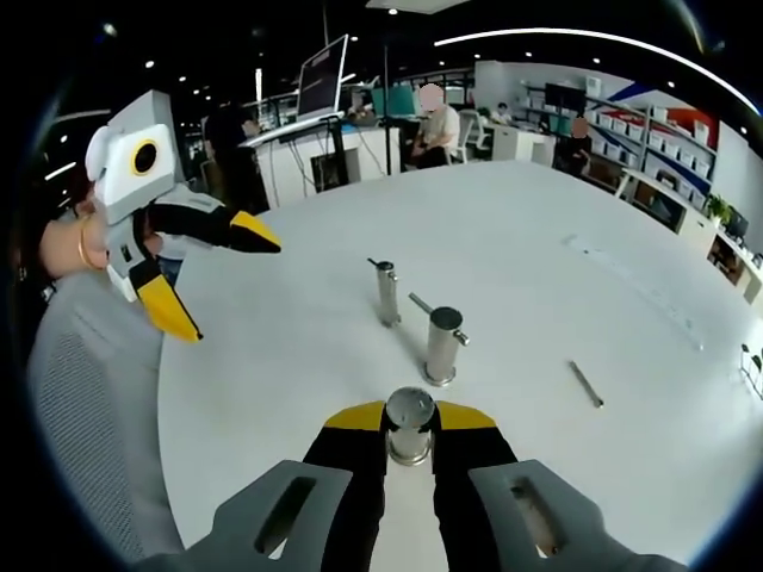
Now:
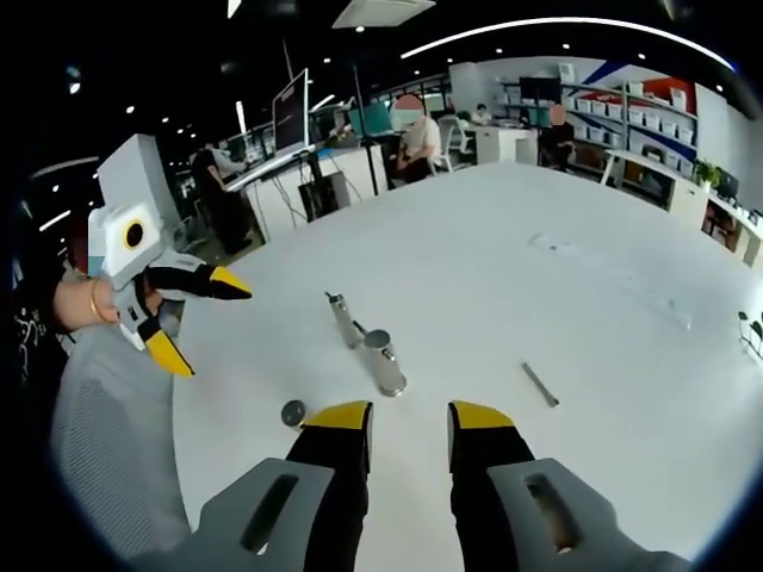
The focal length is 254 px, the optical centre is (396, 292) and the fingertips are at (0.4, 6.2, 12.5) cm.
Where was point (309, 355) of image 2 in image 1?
[334, 330]
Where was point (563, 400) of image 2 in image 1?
[606, 402]
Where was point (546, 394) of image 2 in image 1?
[591, 394]
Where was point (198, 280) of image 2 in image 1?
[213, 225]
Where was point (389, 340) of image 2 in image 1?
[460, 320]
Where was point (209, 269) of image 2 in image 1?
[229, 213]
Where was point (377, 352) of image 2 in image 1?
[445, 333]
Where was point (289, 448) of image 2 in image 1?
[306, 449]
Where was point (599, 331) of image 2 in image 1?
[633, 339]
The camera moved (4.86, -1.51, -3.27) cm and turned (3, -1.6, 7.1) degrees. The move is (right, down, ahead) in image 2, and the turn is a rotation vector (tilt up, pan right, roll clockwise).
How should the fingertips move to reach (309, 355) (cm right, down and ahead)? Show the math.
In image 1: (334, 330)
Lens distortion: too large to triangulate
Estimated depth ≈ 25.7 cm
Right of the camera ≈ -9.4 cm
Down from the camera ≈ 6.9 cm
From the fingertips = (right, down, depth) − fingertips = (-9.4, 6.9, 25.7) − (0.4, 6.2, 12.5) = (-9.8, 0.7, 13.2) cm
Between the fingers? no
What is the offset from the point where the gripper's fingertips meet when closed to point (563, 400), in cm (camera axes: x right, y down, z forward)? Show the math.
In image 1: (606, 402)
Lens distortion: too large to triangulate
Estimated depth ≈ 16.6 cm
Right of the camera ≈ 14.1 cm
Down from the camera ≈ 9.2 cm
From the fingertips = (right, down, depth) − fingertips = (14.1, 9.2, 16.6) − (0.4, 6.2, 12.5) = (13.7, 3.0, 4.1) cm
Between the fingers? no
